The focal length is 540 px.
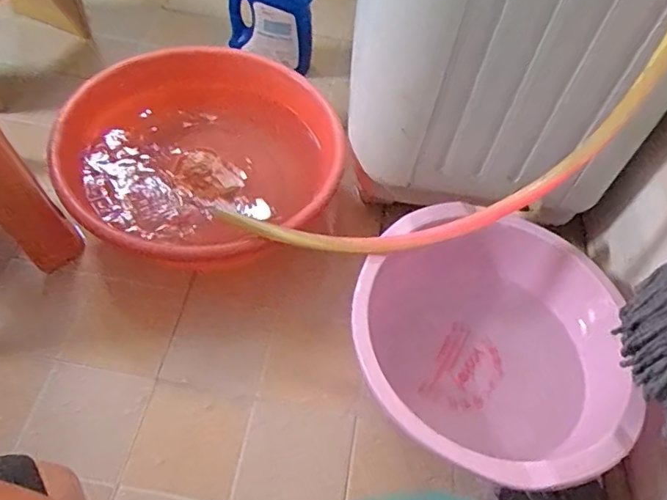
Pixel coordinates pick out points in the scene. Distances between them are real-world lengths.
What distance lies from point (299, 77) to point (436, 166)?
0.327m

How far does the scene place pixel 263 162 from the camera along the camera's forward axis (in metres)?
1.021

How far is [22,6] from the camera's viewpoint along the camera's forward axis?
1081 mm

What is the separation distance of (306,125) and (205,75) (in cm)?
19.8

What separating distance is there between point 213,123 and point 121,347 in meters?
0.429

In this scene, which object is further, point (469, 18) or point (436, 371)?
point (436, 371)

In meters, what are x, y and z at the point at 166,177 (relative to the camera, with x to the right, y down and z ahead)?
(-0.283, -0.124, 0.924)

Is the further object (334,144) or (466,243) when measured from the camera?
(334,144)

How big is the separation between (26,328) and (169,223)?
27.0 cm

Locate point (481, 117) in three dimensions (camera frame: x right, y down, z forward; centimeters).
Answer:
(21.2, -19.0, 77.9)

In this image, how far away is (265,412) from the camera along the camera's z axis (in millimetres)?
791

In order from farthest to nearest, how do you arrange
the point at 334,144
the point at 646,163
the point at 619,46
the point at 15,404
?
the point at 334,144 > the point at 646,163 > the point at 15,404 > the point at 619,46

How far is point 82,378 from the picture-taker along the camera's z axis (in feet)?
2.545

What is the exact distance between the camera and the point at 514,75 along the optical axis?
0.720 m

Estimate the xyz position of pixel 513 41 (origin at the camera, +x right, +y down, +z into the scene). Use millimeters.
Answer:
(222, -258, 674)

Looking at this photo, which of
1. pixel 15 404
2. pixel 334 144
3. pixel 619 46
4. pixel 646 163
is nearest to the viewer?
pixel 619 46

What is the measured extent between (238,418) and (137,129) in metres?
0.559

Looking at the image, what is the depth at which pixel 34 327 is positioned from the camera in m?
0.835

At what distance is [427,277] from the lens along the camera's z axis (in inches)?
33.78

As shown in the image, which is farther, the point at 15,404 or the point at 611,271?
the point at 611,271

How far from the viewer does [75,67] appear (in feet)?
4.273

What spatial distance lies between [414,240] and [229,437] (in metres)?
0.384

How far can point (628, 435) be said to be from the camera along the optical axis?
641 millimetres
